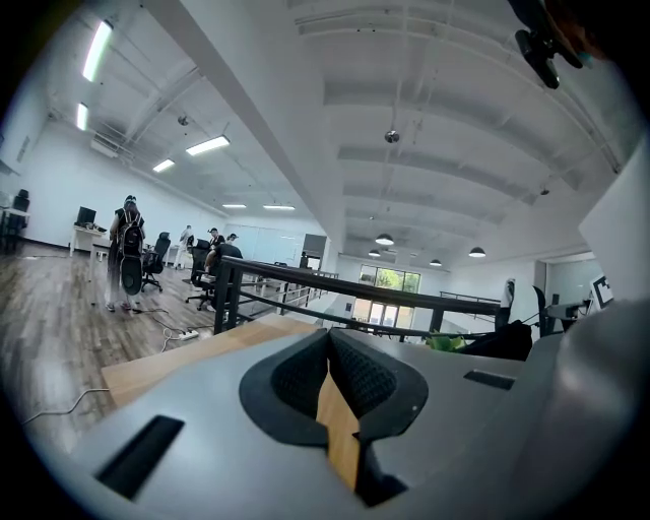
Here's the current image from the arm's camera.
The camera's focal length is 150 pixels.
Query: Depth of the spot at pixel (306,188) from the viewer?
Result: Maybe 213.1 cm.
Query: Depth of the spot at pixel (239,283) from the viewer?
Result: Maybe 105.0 cm.
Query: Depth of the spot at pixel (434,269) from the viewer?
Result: Maybe 572.1 cm.
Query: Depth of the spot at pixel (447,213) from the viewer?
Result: Maybe 392.0 cm.
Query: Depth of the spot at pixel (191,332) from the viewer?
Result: Maybe 130.7 cm.
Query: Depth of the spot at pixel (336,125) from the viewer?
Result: Maybe 231.1 cm.
